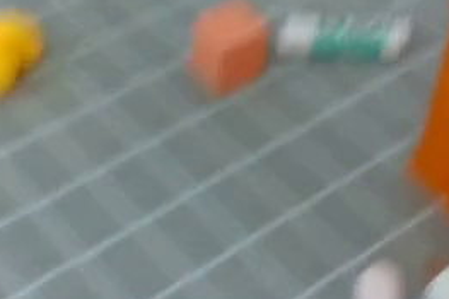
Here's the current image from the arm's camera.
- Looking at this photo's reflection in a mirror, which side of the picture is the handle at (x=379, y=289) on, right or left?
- left
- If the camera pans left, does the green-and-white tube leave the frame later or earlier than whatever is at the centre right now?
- earlier
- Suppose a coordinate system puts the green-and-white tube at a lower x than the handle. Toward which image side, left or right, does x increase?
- right
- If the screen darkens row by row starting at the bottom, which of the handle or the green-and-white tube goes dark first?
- the handle
